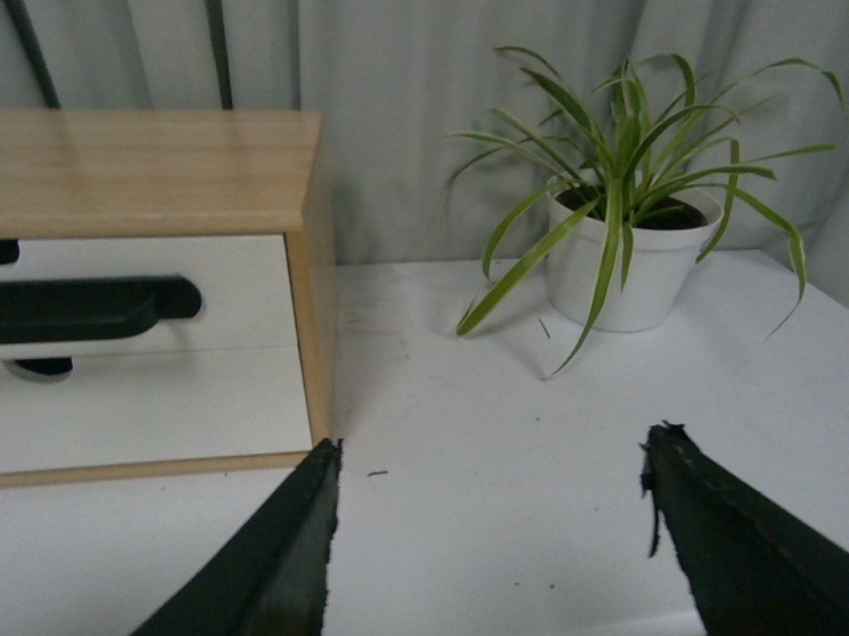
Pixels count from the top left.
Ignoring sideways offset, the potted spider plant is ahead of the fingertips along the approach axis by 355 mm.
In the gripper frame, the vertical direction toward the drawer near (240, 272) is down.
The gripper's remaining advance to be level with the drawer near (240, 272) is 205 mm.
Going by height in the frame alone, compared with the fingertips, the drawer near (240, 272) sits higher.
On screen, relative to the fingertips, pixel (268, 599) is lower.
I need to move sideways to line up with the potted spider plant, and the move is 168 mm right.
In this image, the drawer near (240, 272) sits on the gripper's left.
